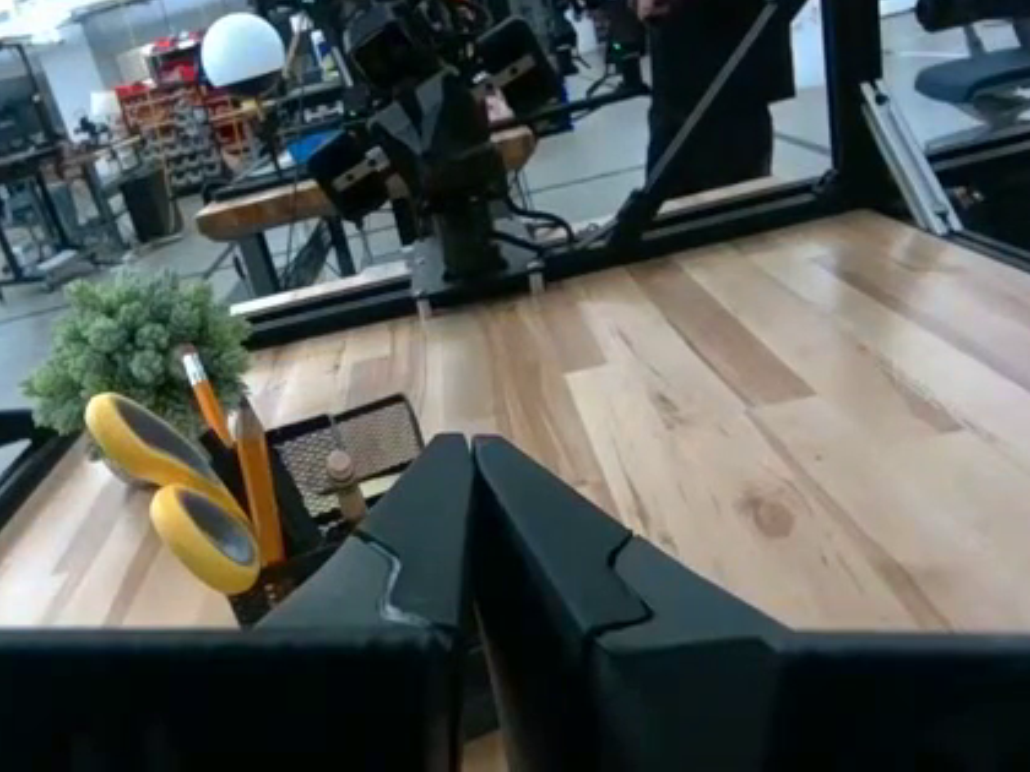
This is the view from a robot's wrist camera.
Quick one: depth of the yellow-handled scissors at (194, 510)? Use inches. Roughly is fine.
9
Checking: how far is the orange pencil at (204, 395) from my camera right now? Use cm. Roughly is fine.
35
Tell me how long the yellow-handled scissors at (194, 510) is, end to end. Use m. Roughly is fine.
0.06
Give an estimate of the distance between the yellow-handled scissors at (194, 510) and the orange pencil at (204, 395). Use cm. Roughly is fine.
14
